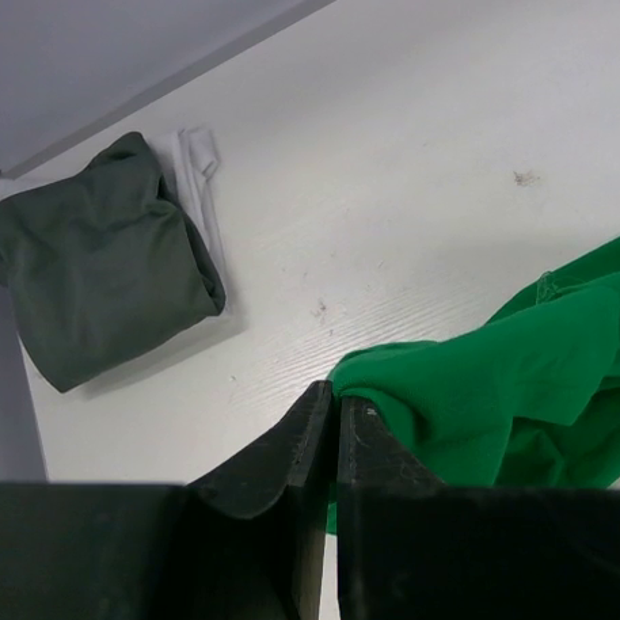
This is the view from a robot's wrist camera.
Need to know the nearer one: the folded dark olive-grey t-shirt near (97, 272) or the white t-shirt near (202, 156). Tell me briefly. Answer: The folded dark olive-grey t-shirt is closer.
Looking at the picture, what's the actual width of the folded dark olive-grey t-shirt near (97, 272)? Tell me briefly. Answer: 16 cm or so.
